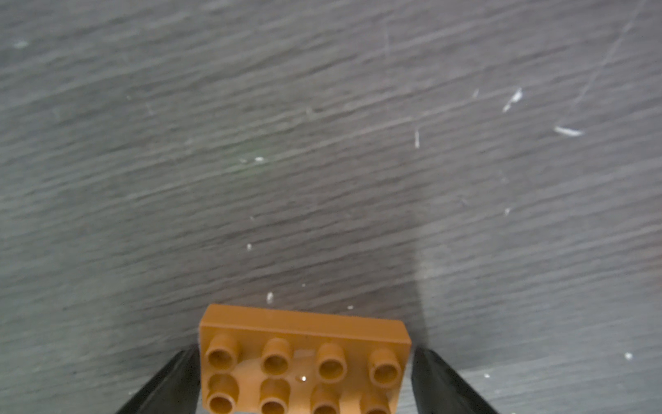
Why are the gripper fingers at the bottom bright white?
They aren't white; they're black.
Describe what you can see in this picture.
An orange toy brick with round, hollow studs sits between two dark gripper fingers at the bottom of the view. The rest of the scene is a grey wood-grain surface with scattered pale specks and a few scratches.
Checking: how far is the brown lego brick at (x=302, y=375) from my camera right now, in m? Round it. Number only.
0.09
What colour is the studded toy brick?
The brick is orange.
